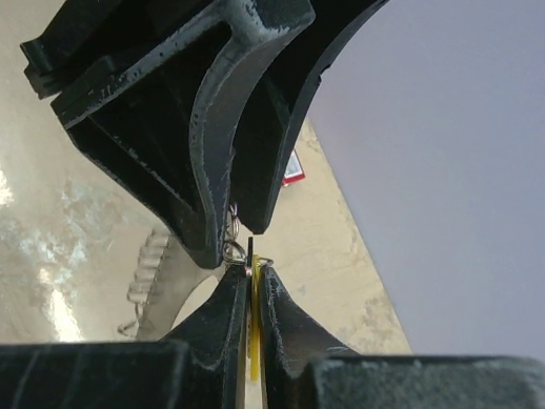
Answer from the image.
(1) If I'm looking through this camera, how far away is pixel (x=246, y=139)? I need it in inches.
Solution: 6.2 inches
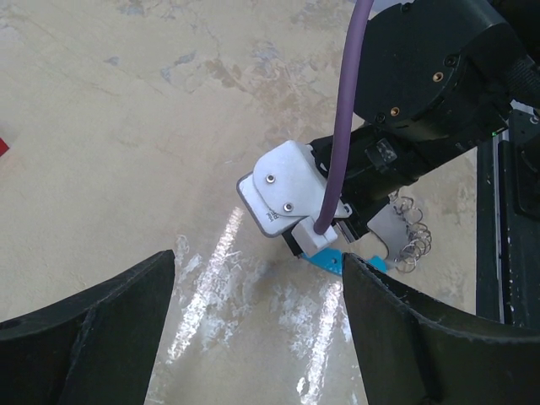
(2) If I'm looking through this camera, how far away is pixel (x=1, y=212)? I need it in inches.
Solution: 12.6 inches
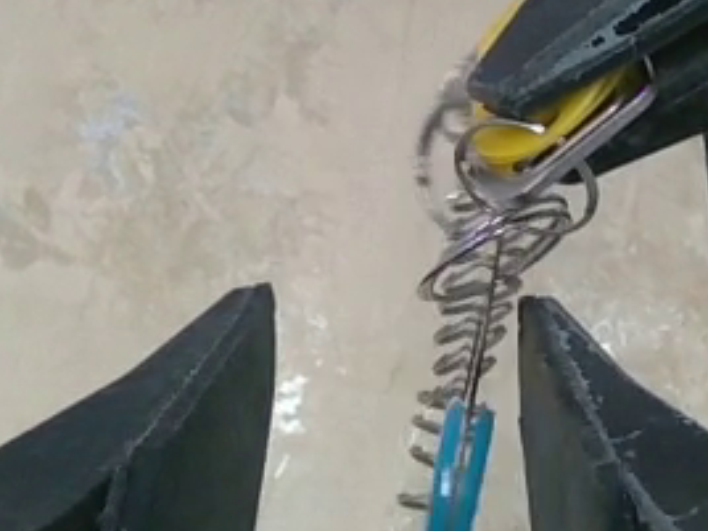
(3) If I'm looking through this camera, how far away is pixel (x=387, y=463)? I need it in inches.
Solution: 19.9 inches
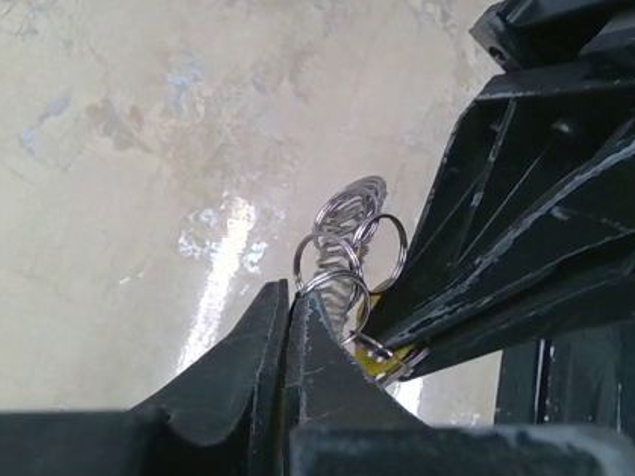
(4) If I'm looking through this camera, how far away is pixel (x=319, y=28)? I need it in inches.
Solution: 23.6 inches
